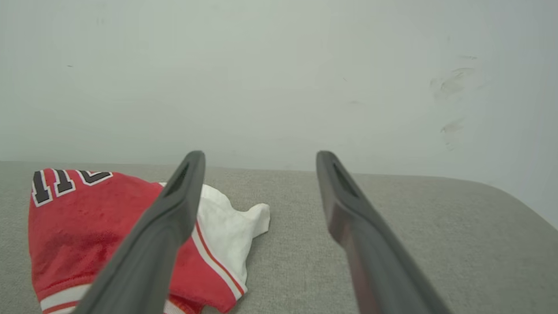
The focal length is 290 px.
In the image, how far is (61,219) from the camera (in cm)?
19.2

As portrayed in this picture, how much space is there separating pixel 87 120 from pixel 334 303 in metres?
0.710

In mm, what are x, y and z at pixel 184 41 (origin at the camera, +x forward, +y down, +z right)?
(577, -247, -203)

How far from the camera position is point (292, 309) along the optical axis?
0.247m

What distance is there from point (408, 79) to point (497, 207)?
29.6 centimetres

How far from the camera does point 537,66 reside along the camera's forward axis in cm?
56.3

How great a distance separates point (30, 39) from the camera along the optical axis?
1.937ft

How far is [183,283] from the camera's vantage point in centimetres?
22.4

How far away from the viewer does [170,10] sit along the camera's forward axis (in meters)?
0.552

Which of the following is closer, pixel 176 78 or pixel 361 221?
pixel 361 221

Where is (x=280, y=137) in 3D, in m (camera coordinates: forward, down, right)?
(0.659, -0.048, 0.001)

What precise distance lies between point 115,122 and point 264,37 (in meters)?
0.422

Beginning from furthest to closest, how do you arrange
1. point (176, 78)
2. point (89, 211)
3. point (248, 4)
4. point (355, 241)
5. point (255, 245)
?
point (176, 78) → point (248, 4) → point (255, 245) → point (89, 211) → point (355, 241)

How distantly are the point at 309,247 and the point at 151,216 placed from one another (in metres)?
0.255

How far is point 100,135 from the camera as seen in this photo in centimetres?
68.4

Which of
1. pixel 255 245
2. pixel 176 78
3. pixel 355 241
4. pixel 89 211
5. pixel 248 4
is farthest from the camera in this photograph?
pixel 176 78

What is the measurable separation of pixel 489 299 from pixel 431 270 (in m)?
0.049

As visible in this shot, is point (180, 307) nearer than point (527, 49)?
Yes

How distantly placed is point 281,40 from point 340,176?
532 millimetres

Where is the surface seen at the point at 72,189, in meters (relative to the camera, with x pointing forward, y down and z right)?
(0.200, 0.025, -0.156)

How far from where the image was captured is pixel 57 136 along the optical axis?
2.282ft

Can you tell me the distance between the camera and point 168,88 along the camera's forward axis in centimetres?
62.2

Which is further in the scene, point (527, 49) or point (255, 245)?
point (527, 49)
